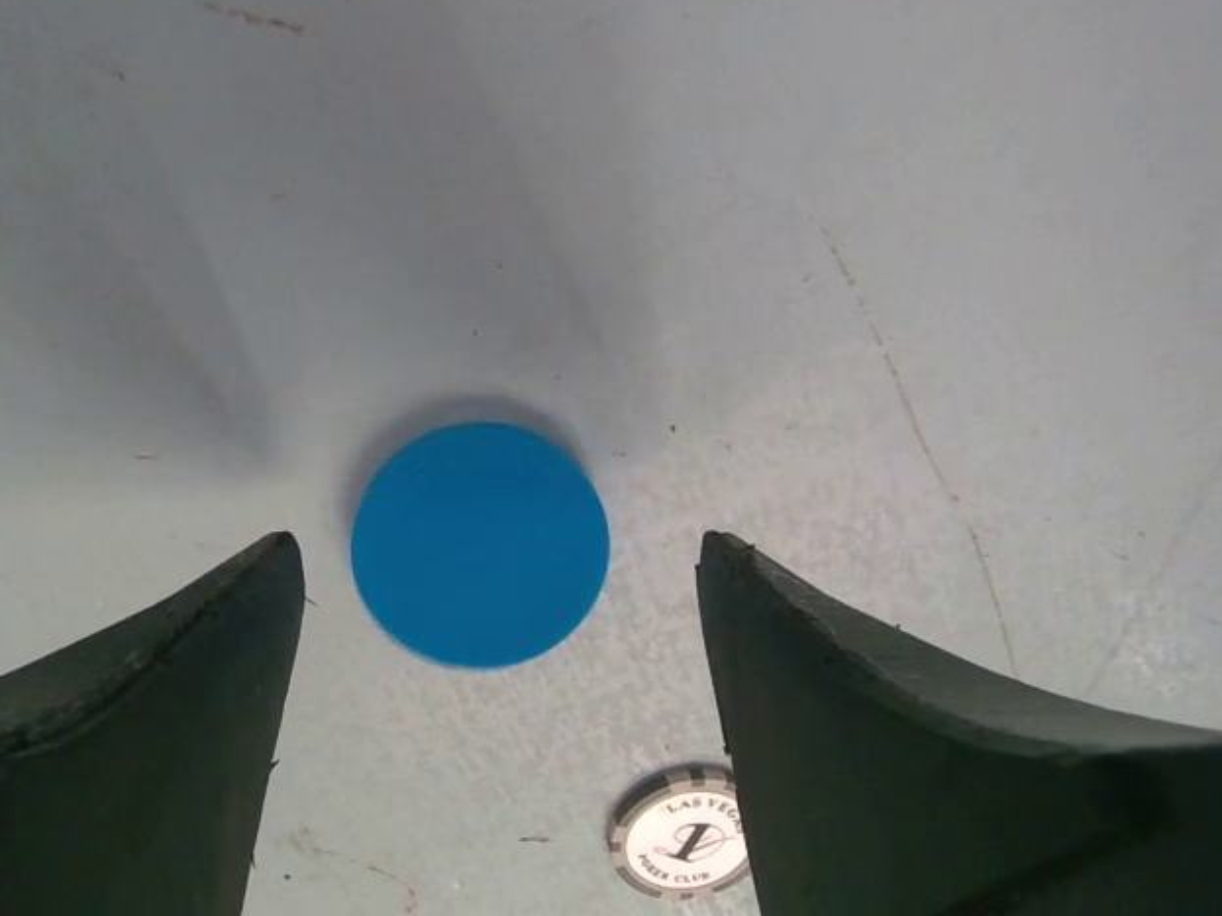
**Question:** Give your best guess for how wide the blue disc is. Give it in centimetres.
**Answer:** The real-world width of the blue disc is close to 5.0 centimetres.

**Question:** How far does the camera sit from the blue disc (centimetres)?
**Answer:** In camera coordinates, the blue disc has a depth of 16.3 centimetres.

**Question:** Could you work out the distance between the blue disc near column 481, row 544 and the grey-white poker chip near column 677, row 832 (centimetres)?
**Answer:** The real-world distance between the blue disc near column 481, row 544 and the grey-white poker chip near column 677, row 832 is approximately 9.7 centimetres.

